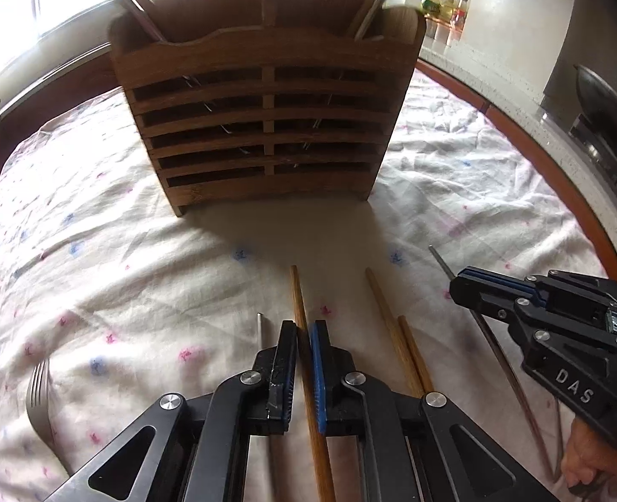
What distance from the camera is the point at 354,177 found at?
6.74 inches

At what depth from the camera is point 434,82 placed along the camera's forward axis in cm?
38.2

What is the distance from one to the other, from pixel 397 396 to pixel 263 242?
4.57 inches

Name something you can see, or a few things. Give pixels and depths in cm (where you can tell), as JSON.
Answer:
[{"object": "wooden chopstick", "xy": [296, 289], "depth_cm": 14.2}, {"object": "fork", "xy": [36, 391]}, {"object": "slatted wooden utensil holder", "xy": [267, 123], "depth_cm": 12.5}, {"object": "pan", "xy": [603, 109]}]

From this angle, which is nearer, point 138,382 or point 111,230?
point 138,382

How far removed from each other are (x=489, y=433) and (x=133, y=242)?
26.2 cm

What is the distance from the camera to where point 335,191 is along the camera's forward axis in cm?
18.8

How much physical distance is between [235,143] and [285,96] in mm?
37

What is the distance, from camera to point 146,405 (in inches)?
3.86

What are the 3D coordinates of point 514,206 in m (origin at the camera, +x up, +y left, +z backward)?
(0.049, -0.217, -0.211)

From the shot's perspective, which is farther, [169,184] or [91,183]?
[91,183]

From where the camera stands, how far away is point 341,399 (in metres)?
0.07

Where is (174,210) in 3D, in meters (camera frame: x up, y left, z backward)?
(0.028, 0.091, -0.162)

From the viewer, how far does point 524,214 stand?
0.21 meters

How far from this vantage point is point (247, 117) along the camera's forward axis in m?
0.12

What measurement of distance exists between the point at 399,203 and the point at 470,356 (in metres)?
0.12

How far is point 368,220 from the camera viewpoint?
0.582 ft
